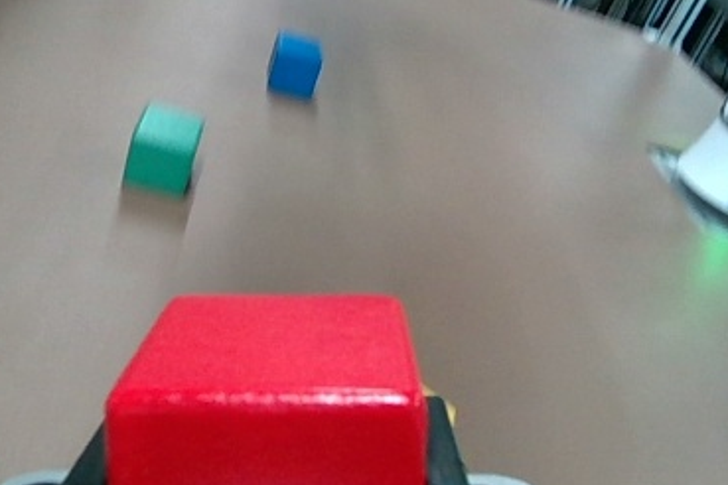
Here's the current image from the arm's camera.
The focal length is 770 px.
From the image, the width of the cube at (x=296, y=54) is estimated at fifty-three millimetres.
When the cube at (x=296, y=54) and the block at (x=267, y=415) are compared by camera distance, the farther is the cube.
